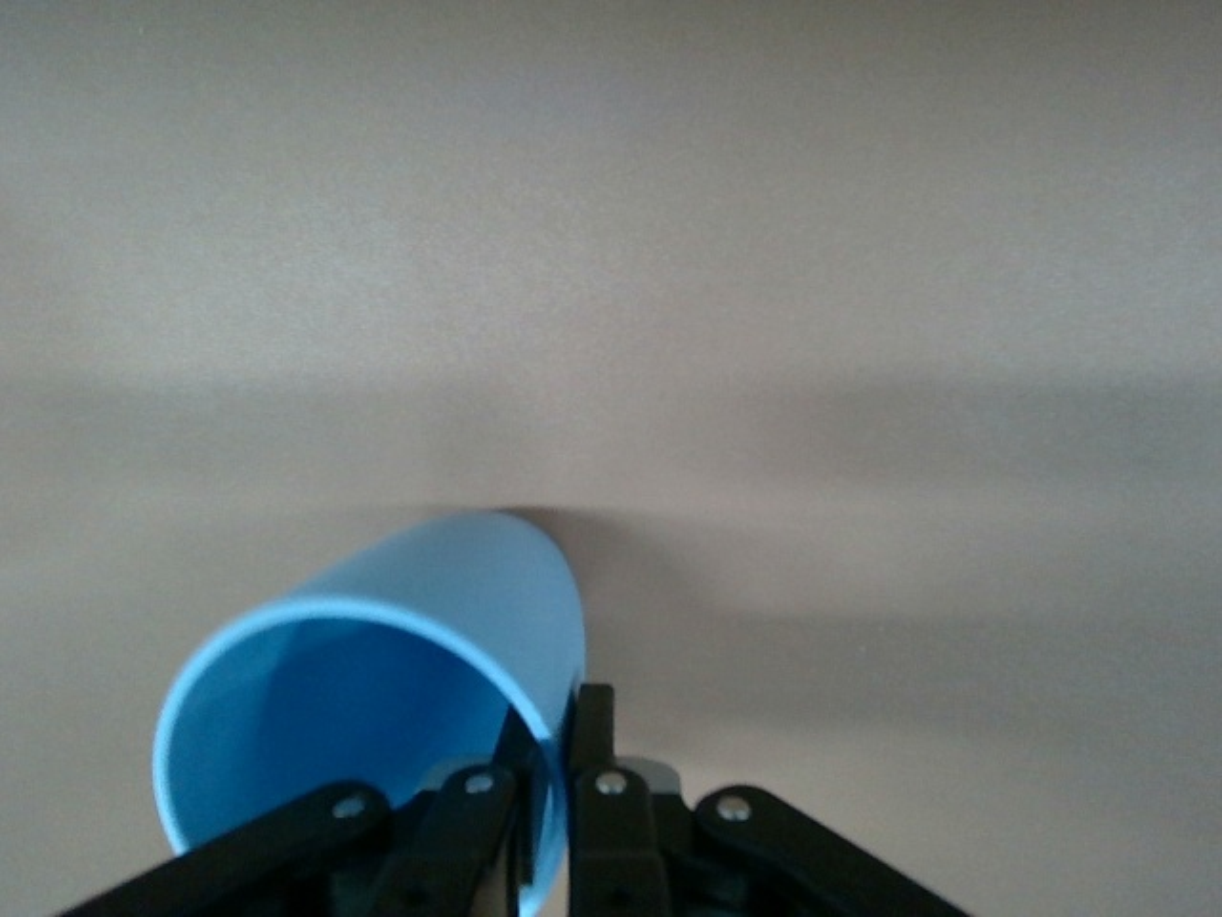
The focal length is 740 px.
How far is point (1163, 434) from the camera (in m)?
0.203
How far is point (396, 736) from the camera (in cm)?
18.9
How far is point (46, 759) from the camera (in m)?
0.267
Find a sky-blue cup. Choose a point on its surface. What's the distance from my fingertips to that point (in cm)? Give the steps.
Where the fingertips would meet: at (567, 730), depth: about 16.4 cm
Sky-blue cup: at (388, 667), depth: about 20.1 cm
Ahead = object depth - fingertip depth = 20.1 - 16.4 = 3.7 cm
Right of the fingertips: about -5.1 cm
Down from the fingertips: about -0.3 cm
Total distance = sqrt(ahead^2 + right^2 + down^2) = sqrt(3.7^2 + (-5.1)^2 + (-0.3)^2) = 6.3 cm
